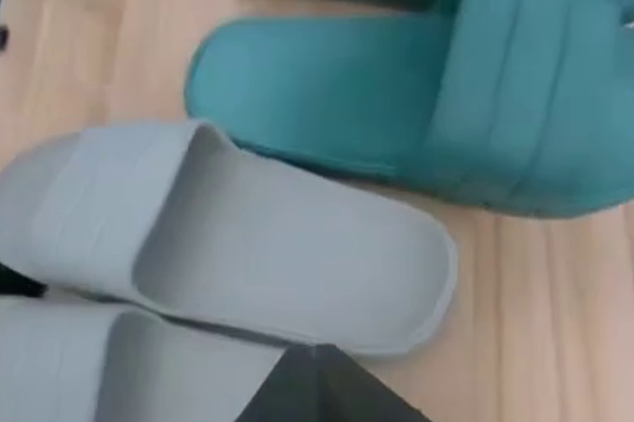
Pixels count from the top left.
[request] Across the image, toward the grey slide at (140, 214), which way does the teal slide at (501, 105) need to go? Left or right?
[reply] Left.
[request] To bring the grey slide at (140, 214) over to the teal slide at (501, 105), does the robot need to move it down or up in the image?
[reply] Up.
[request] Quick one: the grey slide at (140, 214) narrower than 4 cm?
[reply] No.
